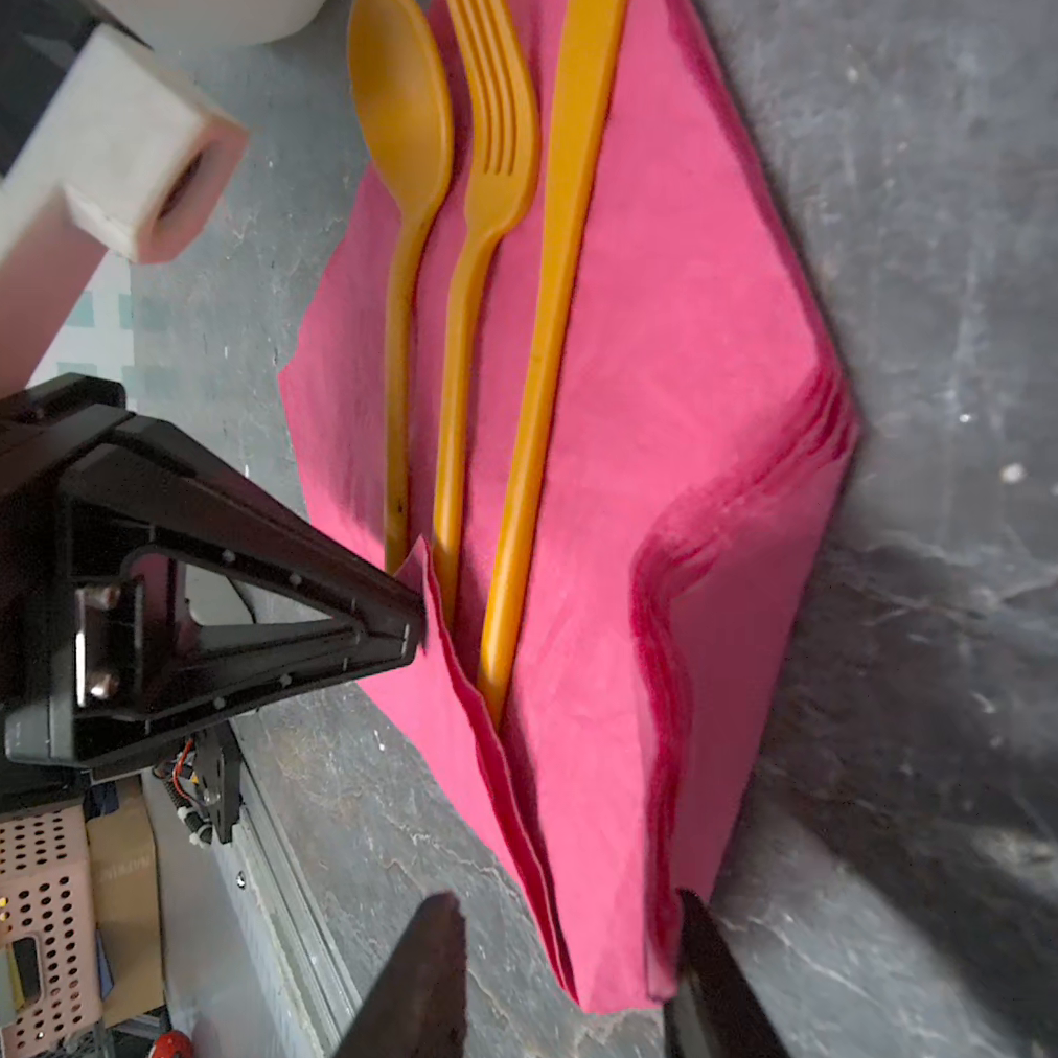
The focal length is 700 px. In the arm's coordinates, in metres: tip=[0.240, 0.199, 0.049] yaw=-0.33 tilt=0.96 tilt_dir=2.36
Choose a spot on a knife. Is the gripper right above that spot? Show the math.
Knife: pixel (575, 160)
Where the gripper would land: (698, 867)
Gap right in the image ≈ -0.031 m
Gap up in the image ≈ 0.111 m
Image right, in the arm's axes = (cos(yaw), sin(yaw)) = (cos(-0.33), sin(-0.33)) = (0.946, -0.324)
Image up, in the arm's axes = (-sin(yaw), cos(yaw)) = (0.324, 0.946)
Move = gap right × image right + gap up × image up = -0.031 × (0.946, -0.324) + 0.111 × (0.324, 0.946) = (0.007, 0.115) m
Goal = tip + move = (0.240, 0.199) + (0.007, 0.115) = (0.247, 0.314) m
Distance to move = √(0.007² + 0.115²) = 0.115 m
Lined up (within 0.02 m)? 0.115 ≥ 0.02, so no
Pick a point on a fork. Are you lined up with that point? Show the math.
Fork: pixel (493, 160)
Where the gripper would land: (698, 867)
Gap right in the image ≈ -0.058 m
Gap up in the image ≈ 0.120 m
Image right, in the arm's axes = (cos(yaw), sin(yaw)) = (cos(-0.33), sin(-0.33)) = (0.946, -0.324)
Image up, in the arm's axes = (-sin(yaw), cos(yaw)) = (0.324, 0.946)
Move = gap right × image right + gap up × image up = -0.058 × (0.946, -0.324) + 0.120 × (0.324, 0.946) = (-0.016, 0.132) m
Goal = tip + move = (0.240, 0.199) + (-0.016, 0.132) = (0.224, 0.331) m
Distance to move = √((-0.016)² + 0.132²) = 0.133 m
Lined up (within 0.02 m)? 0.133 ≥ 0.02, so no
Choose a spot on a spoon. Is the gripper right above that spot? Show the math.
Spoon: pixel (403, 139)
Where the gripper would land: (698, 867)
Gap right in the image ≈ -0.091 m
Gap up in the image ≈ 0.133 m
Image right, in the arm's axes = (cos(yaw), sin(yaw)) = (cos(-0.33), sin(-0.33)) = (0.946, -0.324)
Image up, in the arm's axes = (-sin(yaw), cos(yaw)) = (0.324, 0.946)
Move = gap right × image right + gap up × image up = -0.091 × (0.946, -0.324) + 0.133 × (0.324, 0.946) = (-0.043, 0.155) m
Goal = tip + move = (0.240, 0.199) + (-0.043, 0.155) = (0.197, 0.354) m
Distance to move = √((-0.043)² + 0.155²) = 0.161 m
Lined up (within 0.02 m)? 0.161 ≥ 0.02, so no
